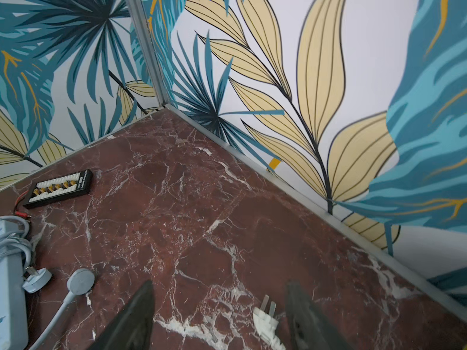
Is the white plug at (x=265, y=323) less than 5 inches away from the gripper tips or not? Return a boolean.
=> false
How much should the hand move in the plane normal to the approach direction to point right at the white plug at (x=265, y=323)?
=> right 2.7 inches and down 8.8 inches
